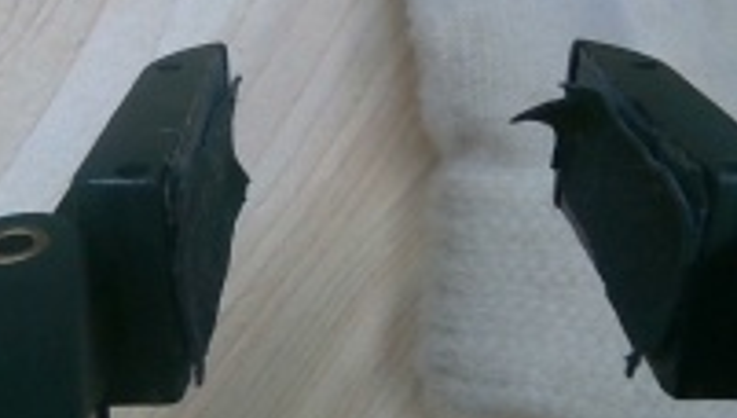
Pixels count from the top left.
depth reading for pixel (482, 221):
16 centimeters
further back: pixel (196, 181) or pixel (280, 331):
Pixel (280, 331)
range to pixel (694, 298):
8 centimeters
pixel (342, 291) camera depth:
17 centimeters
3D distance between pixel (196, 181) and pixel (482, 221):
8 centimeters
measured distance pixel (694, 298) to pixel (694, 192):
1 centimeter
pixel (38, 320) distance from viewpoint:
6 centimeters
